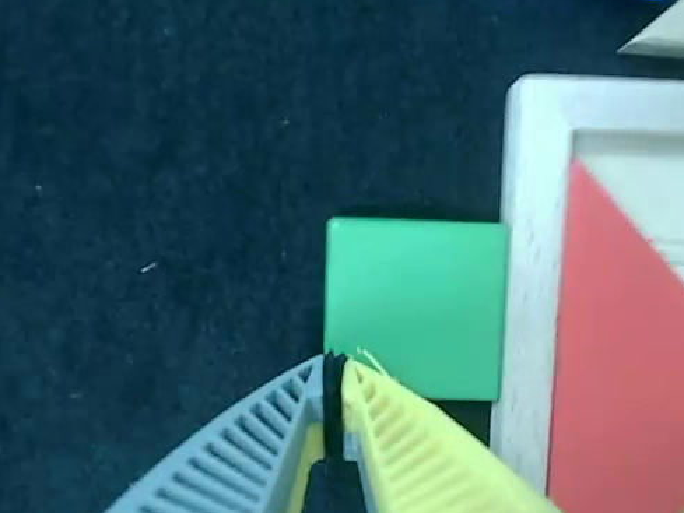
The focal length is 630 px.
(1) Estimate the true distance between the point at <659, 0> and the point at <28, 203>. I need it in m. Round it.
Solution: 0.13 metres
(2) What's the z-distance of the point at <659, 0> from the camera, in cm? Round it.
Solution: 12 centimetres
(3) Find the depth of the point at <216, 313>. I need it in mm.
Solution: 130 millimetres
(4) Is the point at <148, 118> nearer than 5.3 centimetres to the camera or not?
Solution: no
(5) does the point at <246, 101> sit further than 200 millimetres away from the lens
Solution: no
